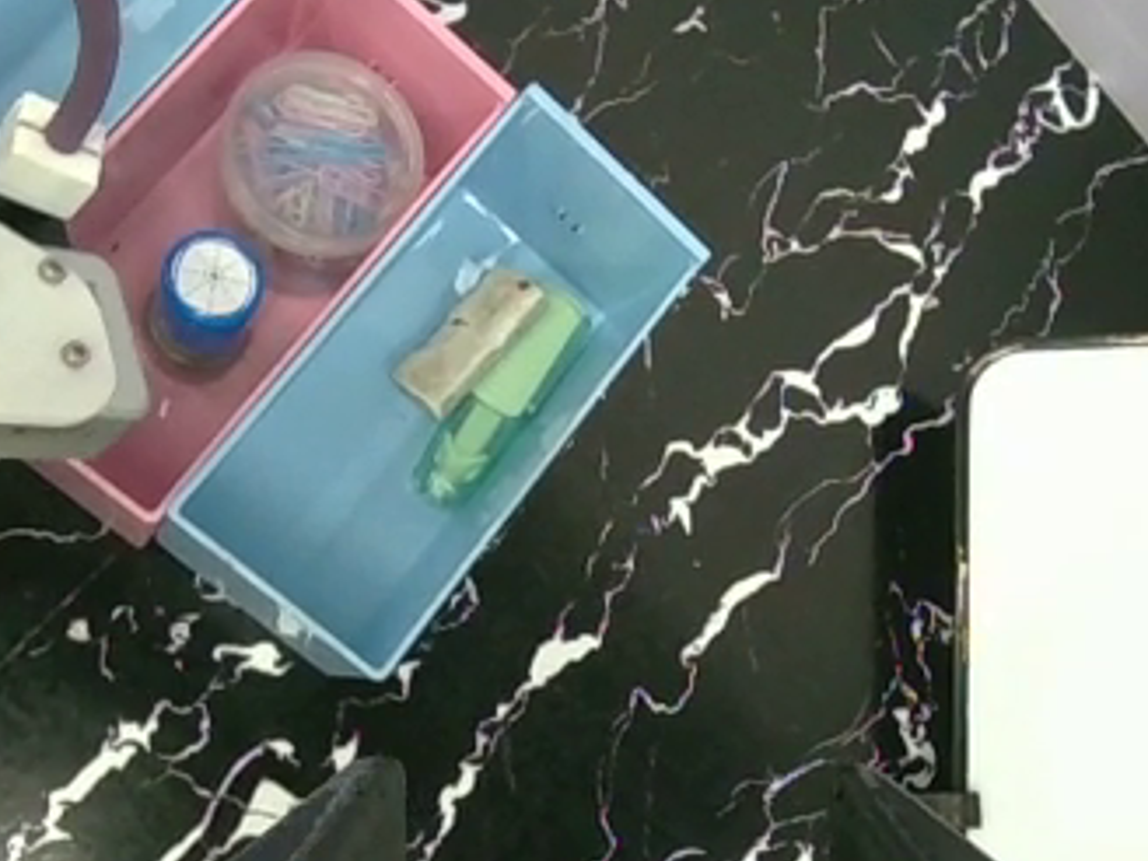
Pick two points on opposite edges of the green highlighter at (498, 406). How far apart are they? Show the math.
Real size: about 8.4 cm
Opposite edges: (428, 498), (577, 304)
Size in the image = sqrt((577 - 428)^2 + (498 - 304)^2) = 245 px
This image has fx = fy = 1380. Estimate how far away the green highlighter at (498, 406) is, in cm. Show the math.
Depth = focal length * real size / size in the image = 1380 * 8.4 / 245 = 47.3 cm
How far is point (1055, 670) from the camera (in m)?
0.488
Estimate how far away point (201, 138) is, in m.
0.435
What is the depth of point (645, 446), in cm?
49.2
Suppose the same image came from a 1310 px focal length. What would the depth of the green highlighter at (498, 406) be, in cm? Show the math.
Depth = focal length * real size / size in the image = 1310 * 8.4 / 245 = 44.9 cm
